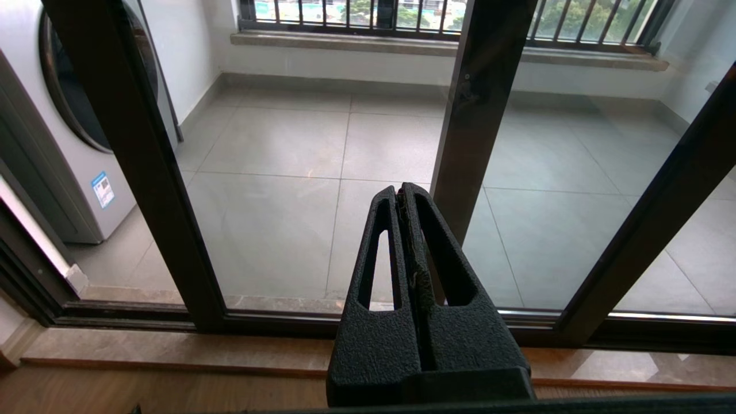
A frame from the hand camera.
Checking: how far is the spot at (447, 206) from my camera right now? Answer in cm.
Estimated at 61.4 cm.

